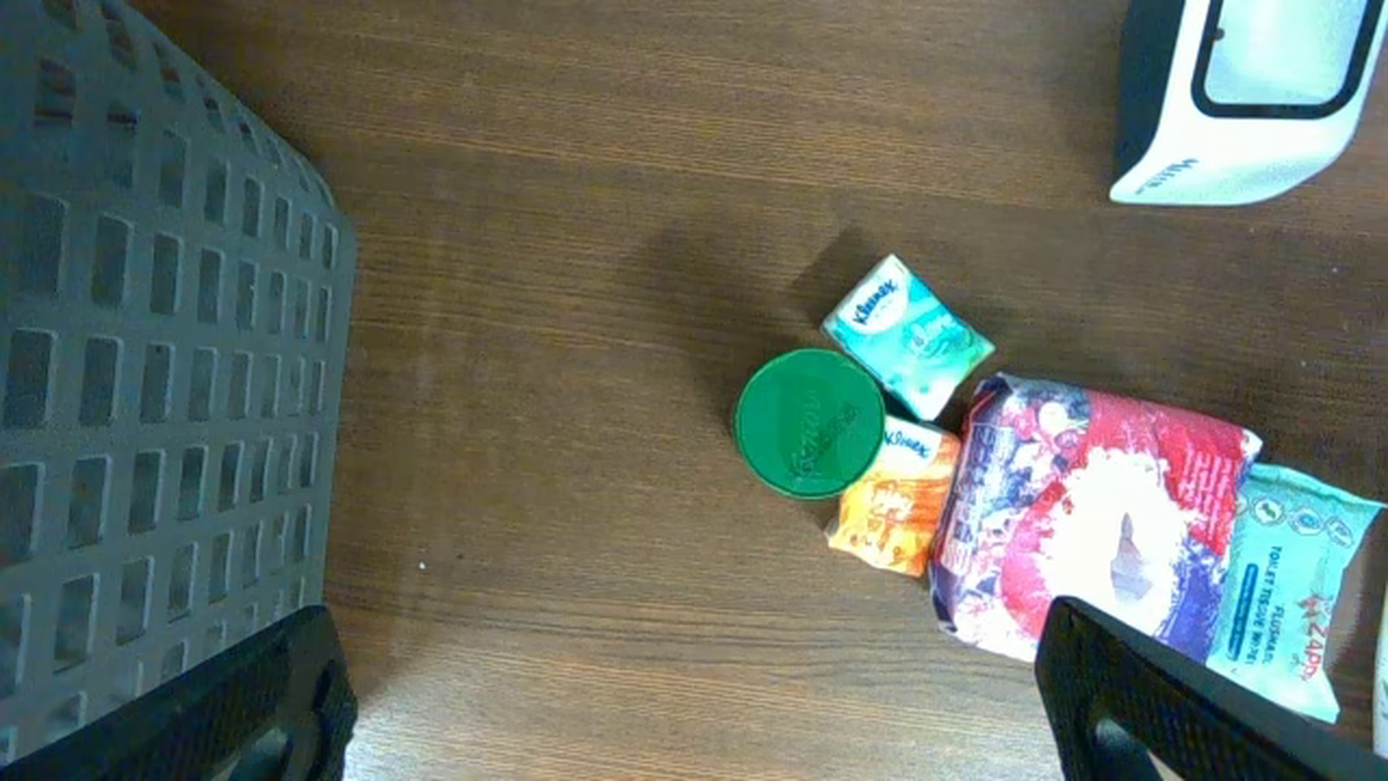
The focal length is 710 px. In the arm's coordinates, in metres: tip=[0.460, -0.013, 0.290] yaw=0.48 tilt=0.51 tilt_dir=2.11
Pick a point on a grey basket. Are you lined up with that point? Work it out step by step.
Grey basket: pixel (181, 241)
Where the gripper would land: (711, 479)
Gap right in the picture ≈ -0.190 m
Gap up in the picture ≈ 0.092 m
Picture right, in the arm's axes = (cos(yaw), sin(yaw)) = (cos(0.48), sin(0.48)) = (0.887, 0.462)
Picture up, in the arm's axes = (-sin(yaw), cos(yaw)) = (-0.462, 0.887)
Move = gap right × picture right + gap up × picture up = -0.190 × (0.887, 0.462) + 0.092 × (-0.462, 0.887) = (-0.211, -0.006) m
Target = tip + move = (0.460, -0.013) + (-0.211, -0.006) = (0.249, -0.019) m
Distance to move = √((-0.211)² + (-0.006)²) = 0.211 m
Lined up (within 0.02 m)? 0.211 ≥ 0.02, so no
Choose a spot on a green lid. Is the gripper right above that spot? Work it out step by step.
Green lid: pixel (812, 413)
Where the gripper would land: (711, 479)
Gap right in the picture ≈ 0.044 m
Gap up in the picture ≈ 0.036 m
Picture right, in the arm's axes = (cos(yaw), sin(yaw)) = (cos(0.48), sin(0.48)) = (0.887, 0.462)
Picture up, in the arm's axes = (-sin(yaw), cos(yaw)) = (-0.462, 0.887)
Move = gap right × picture right + gap up × picture up = 0.044 × (0.887, 0.462) + 0.036 × (-0.462, 0.887) = (0.022, 0.052) m
Target = tip + move = (0.460, -0.013) + (0.022, 0.052) = (0.482, 0.039) m
Distance to move = √(0.022² + 0.052²) = 0.056 m
Lined up (within 0.02 m)? 0.056 ≥ 0.02, so no
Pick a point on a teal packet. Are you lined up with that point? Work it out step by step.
Teal packet: pixel (894, 326)
Where the gripper would land: (711, 479)
Gap right in the picture ≈ 0.093 m
Gap up in the picture ≈ 0.081 m
Picture right, in the arm's axes = (cos(yaw), sin(yaw)) = (cos(0.48), sin(0.48)) = (0.887, 0.462)
Picture up, in the arm's axes = (-sin(yaw), cos(yaw)) = (-0.462, 0.887)
Move = gap right × picture right + gap up × picture up = 0.093 × (0.887, 0.462) + 0.081 × (-0.462, 0.887) = (0.045, 0.115) m
Target = tip + move = (0.460, -0.013) + (0.045, 0.115) = (0.505, 0.102) m
Distance to move = √(0.045² + 0.115²) = 0.123 m
Lined up (within 0.02 m)? 0.123 ≥ 0.02, so no
